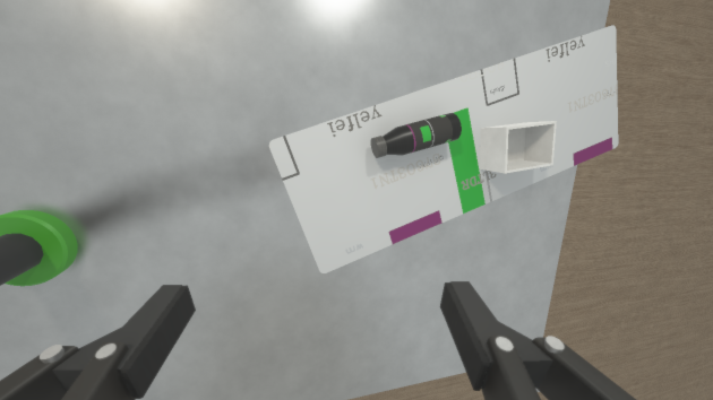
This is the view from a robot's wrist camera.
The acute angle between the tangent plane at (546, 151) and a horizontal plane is 89 degrees.
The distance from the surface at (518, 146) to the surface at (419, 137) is 8.6 in.
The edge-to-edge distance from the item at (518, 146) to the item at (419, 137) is 2.5 in.
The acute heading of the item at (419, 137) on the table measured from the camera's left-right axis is 14 degrees.
